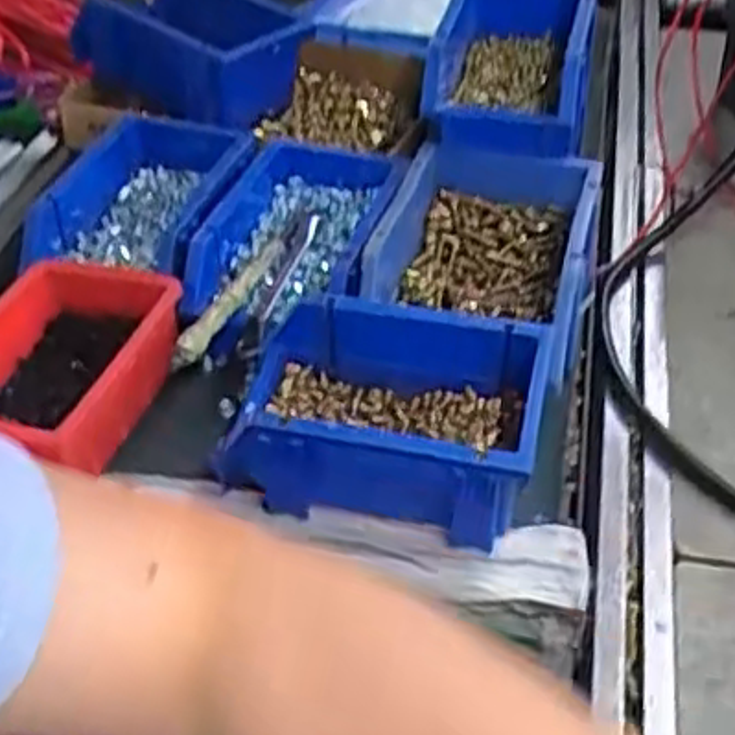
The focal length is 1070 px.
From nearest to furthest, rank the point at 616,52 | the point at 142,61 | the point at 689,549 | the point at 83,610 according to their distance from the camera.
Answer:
the point at 83,610
the point at 689,549
the point at 142,61
the point at 616,52

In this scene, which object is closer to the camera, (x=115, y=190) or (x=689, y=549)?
(x=689, y=549)

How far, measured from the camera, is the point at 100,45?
815 millimetres

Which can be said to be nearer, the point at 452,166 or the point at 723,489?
the point at 723,489

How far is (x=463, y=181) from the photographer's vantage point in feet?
2.339

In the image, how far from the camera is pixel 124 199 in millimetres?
739

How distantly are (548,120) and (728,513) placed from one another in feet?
0.892

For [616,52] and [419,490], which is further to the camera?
[616,52]

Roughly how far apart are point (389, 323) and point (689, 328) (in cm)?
26.5

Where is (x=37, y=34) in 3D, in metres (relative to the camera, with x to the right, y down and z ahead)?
(-0.283, -0.286, 0.921)

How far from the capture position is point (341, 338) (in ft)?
1.927

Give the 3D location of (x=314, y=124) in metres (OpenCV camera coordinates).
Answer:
(-0.041, -0.187, 0.822)

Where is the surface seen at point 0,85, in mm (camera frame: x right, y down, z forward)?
(-297, -229, 874)

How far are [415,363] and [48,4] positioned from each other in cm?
56.0

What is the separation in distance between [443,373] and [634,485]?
14.0cm

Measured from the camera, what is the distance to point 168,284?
2.053ft

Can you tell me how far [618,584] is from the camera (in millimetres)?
564

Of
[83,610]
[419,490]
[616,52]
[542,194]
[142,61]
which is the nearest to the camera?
[83,610]

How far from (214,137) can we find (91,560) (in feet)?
1.666

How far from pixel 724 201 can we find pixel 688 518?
340 mm

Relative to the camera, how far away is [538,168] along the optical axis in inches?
27.27

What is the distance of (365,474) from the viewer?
1.711 ft

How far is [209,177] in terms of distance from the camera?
0.736 metres
